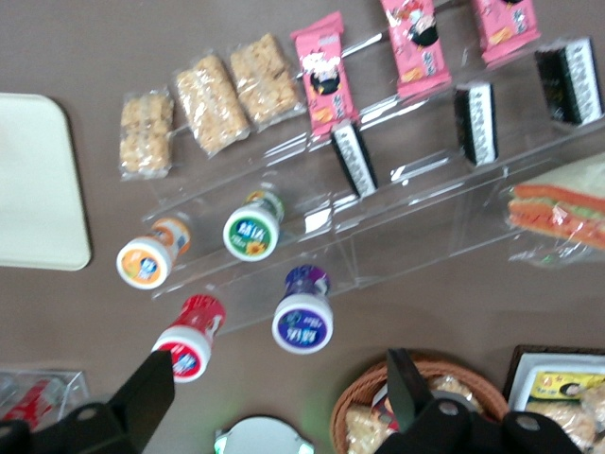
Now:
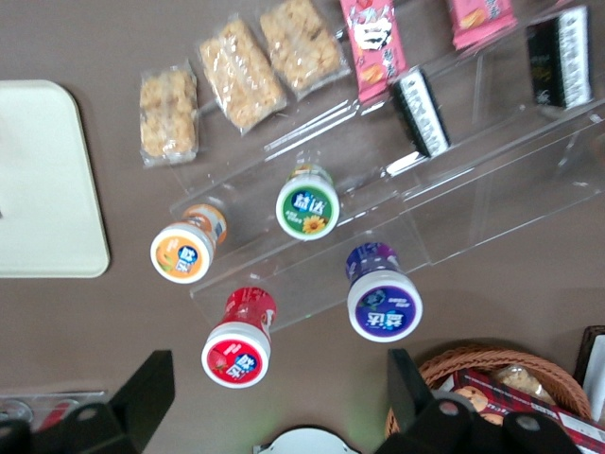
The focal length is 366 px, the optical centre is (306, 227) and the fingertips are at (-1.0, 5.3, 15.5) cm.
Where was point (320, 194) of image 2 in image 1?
[261, 224]
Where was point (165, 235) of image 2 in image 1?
[130, 248]
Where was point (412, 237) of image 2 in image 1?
[347, 261]
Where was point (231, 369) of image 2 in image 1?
[175, 365]
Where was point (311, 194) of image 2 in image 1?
[253, 223]
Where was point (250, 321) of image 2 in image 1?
[196, 325]
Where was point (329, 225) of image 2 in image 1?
[268, 250]
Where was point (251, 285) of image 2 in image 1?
[205, 292]
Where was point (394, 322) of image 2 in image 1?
[309, 338]
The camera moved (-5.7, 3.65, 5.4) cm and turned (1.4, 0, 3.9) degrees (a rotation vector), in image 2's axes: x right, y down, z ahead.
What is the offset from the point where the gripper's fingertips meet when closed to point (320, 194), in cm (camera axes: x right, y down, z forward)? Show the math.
Match in image 1: (261, 224)
Lens distortion: small
With the camera's turn undone = (261, 224) rotated by (-1.4, 0, -3.9) degrees = (261, 236)
Parallax in x = 261 - 320 = -59 px
Pixels from centre = 261 - 306 = -45 px
Depth = (focal length · move right - pixels from centre · move ahead) / parallax = (366 · (-5.7) - (-45) · 5.4) / (-59) = (-2086.2 - (-243)) / (-59) = -1843.2 / (-59) = 31.2 cm
Right of the camera = (x - centre x) · depth / focal length = (320 - 306) · 31.2 / 366 = 1.2 cm
Down from the camera = (y - centre y) · depth / focal length = (194 - 227) · 31.2 / 366 = -2.8 cm
From the fingertips = (right, down, depth) - fingertips = (1.2, -2.8, 31.2) - (-1.0, 5.3, 15.5) = (2.2, -8.1, 15.7) cm
If I closed now, would that point be between the fingertips? no
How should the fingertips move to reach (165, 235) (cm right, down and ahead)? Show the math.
Match in image 1: (130, 248)
Lens distortion: small
With the camera's turn undone = (130, 248) rotated by (-1.4, 0, -3.9) degrees = (132, 269)
Parallax in y = 269 - 235 = 34 px
Pixels from centre = 269 - 227 = 42 px
Depth = (focal length · move down - pixels from centre · move ahead) / parallax = (366 · 3.65 - 42 · 5.4) / 34 = (1335.9 - 226.8) / 34 = 1109.1 / 34 = 32.6 cm
Right of the camera = (x - centre x) · depth / focal length = (165 - 306) · 32.6 / 366 = -12.6 cm
Down from the camera = (y - centre y) · depth / focal length = (235 - 227) · 32.6 / 366 = 0.7 cm
From the fingertips = (right, down, depth) - fingertips = (-12.6, 0.7, 32.6) - (-1.0, 5.3, 15.5) = (-11.6, -4.6, 17.1) cm
If I closed now, would that point be between the fingertips? no
